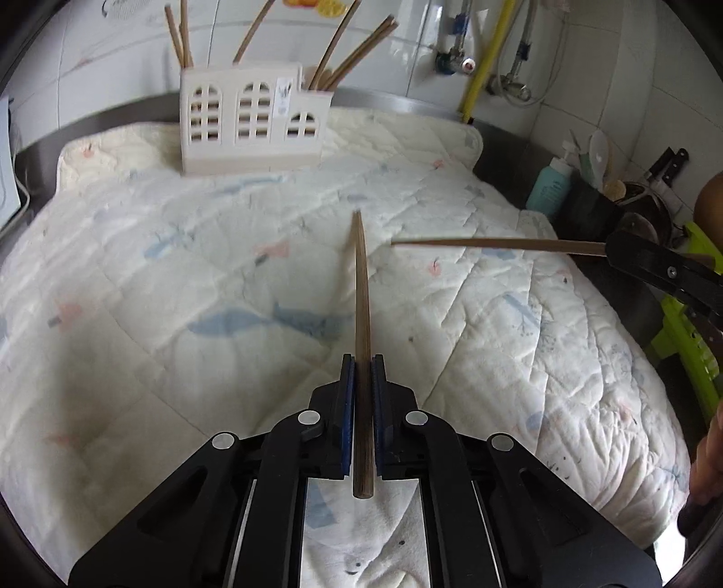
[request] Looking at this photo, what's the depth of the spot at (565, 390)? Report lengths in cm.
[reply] It's roughly 15.2 centimetres from the lens.
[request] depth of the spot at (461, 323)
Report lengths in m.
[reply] I'd say 0.183 metres.
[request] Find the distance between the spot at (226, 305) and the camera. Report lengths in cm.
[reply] Roughly 15.6 centimetres.
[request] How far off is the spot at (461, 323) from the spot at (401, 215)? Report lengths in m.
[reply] Best guess: 0.145 metres.
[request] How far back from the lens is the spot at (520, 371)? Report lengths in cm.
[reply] 16.1 centimetres or so.
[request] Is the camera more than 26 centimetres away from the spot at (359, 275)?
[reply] No
